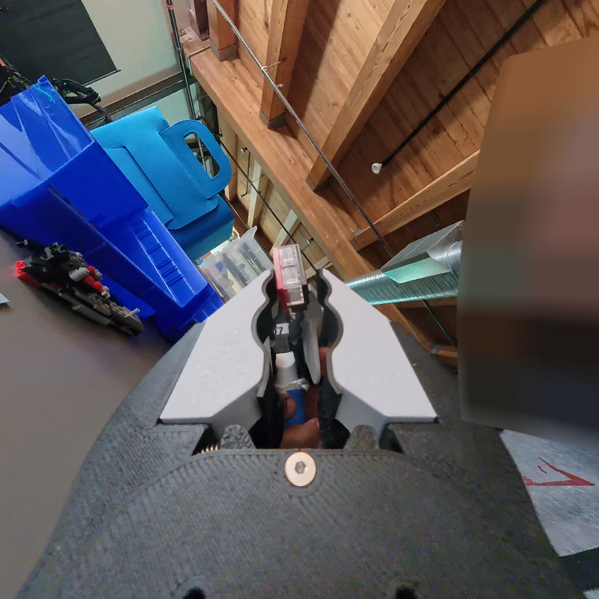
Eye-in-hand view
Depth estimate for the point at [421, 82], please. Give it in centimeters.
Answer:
roughly 224.2 cm
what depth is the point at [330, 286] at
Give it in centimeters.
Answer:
roughly 11.7 cm
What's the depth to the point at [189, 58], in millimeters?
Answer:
roughly 3887 mm
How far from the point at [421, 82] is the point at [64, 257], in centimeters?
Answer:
roughly 307.0 cm
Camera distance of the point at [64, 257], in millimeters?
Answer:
roughly 196 mm
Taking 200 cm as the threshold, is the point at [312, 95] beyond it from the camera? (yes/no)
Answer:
yes
